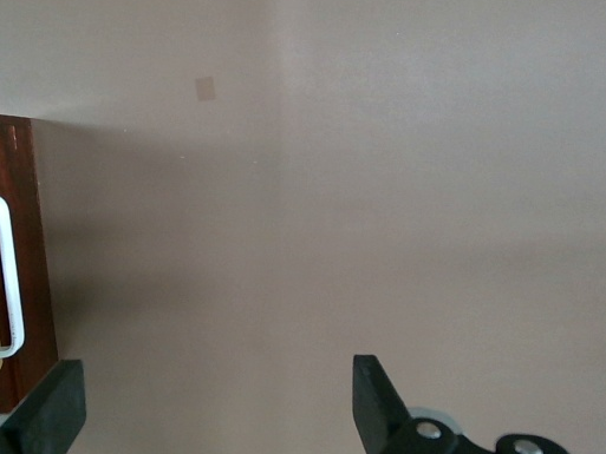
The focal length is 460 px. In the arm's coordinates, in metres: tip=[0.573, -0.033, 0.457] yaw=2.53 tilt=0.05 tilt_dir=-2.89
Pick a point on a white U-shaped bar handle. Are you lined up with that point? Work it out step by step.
White U-shaped bar handle: pixel (11, 275)
Spot straight below the gripper: (227, 192)
Gap right in the picture ~ -0.216 m
Gap up in the picture ~ -0.063 m
Picture right, in the arm's axes = (cos(yaw), sin(yaw)) = (cos(2.53), sin(2.53)) = (-0.819, 0.574)
Picture up, in the arm's axes = (-sin(yaw), cos(yaw)) = (-0.574, -0.819)
Move = gap right * picture right + gap up * picture up = -0.216 * (-0.819, 0.574) + (-0.063) * (-0.574, -0.819) = (0.213, -0.072) m
Target = tip + move = (0.573, -0.033) + (0.213, -0.072) = (0.786, -0.105) m
Distance to move = sqrt(0.213**2 + (-0.072)**2) = 0.225 m
Lined up (within 0.02 m)? 0.225 >= 0.02, so no
